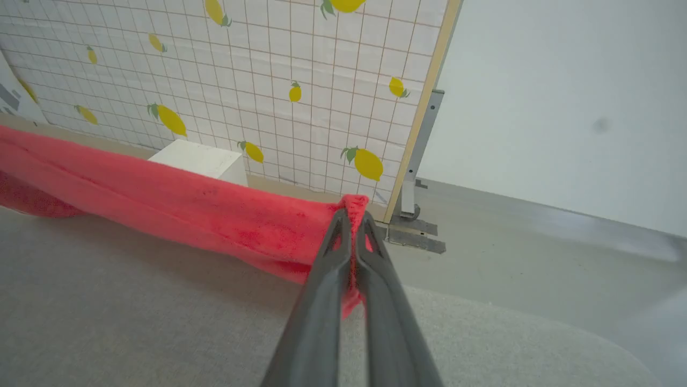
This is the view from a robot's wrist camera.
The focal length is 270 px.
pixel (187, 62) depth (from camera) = 64.9 cm
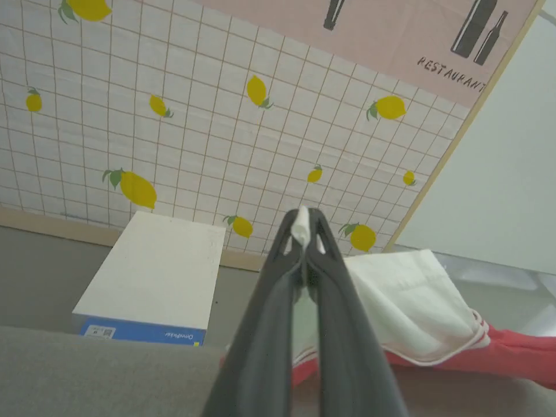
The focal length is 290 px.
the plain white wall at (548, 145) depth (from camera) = 85.4 cm
